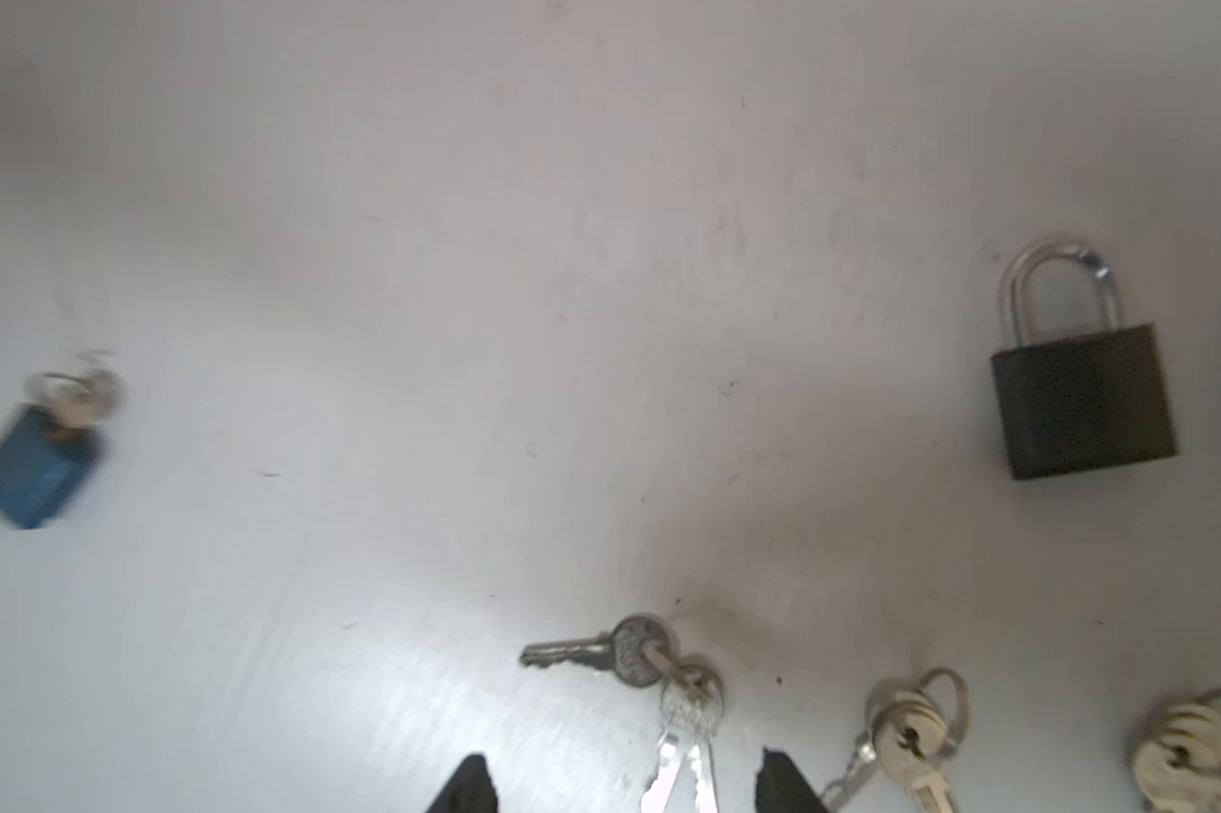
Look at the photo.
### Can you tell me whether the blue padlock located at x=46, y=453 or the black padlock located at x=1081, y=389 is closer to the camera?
The black padlock.

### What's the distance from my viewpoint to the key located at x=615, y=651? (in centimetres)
~15 centimetres.

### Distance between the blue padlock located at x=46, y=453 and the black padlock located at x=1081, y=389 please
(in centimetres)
~27 centimetres.

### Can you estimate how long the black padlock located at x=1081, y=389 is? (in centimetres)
~5 centimetres.

